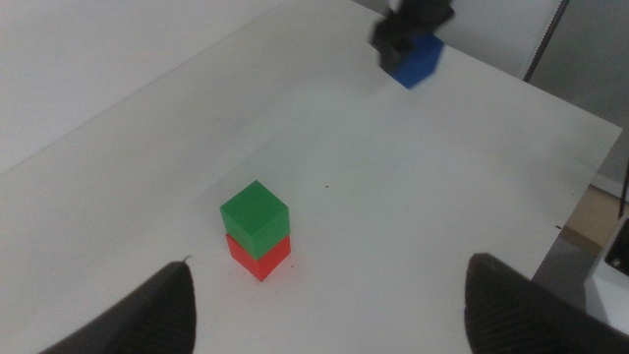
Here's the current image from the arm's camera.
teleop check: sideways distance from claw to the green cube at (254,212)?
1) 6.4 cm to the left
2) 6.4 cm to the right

1)

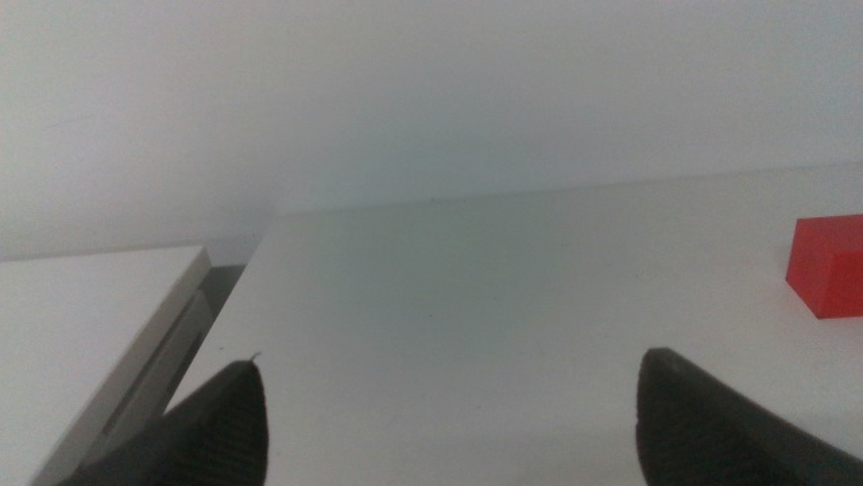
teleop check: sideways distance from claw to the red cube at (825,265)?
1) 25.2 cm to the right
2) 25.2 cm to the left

1)

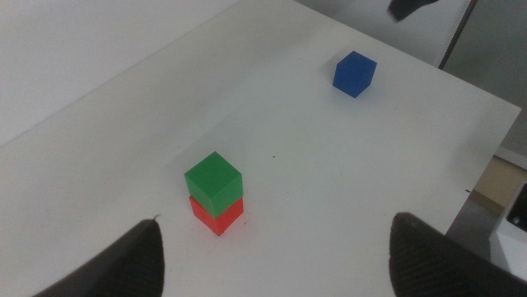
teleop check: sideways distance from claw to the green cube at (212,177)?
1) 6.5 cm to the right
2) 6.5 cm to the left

2)

